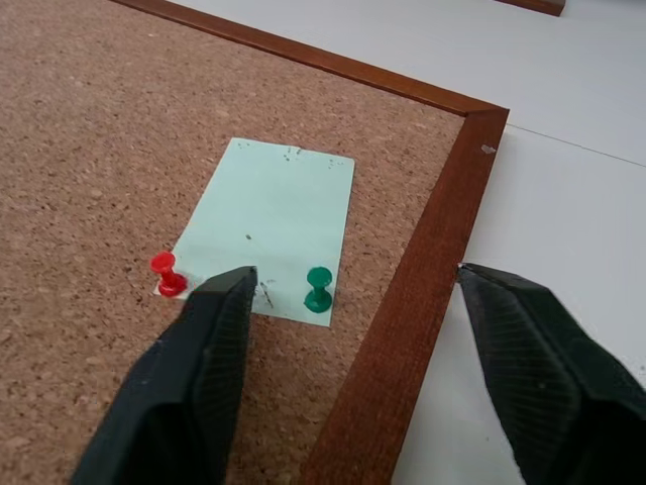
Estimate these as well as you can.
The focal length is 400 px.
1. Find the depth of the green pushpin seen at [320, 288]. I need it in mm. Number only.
106
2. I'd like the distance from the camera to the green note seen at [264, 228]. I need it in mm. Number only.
130
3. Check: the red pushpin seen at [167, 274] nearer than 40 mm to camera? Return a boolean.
false
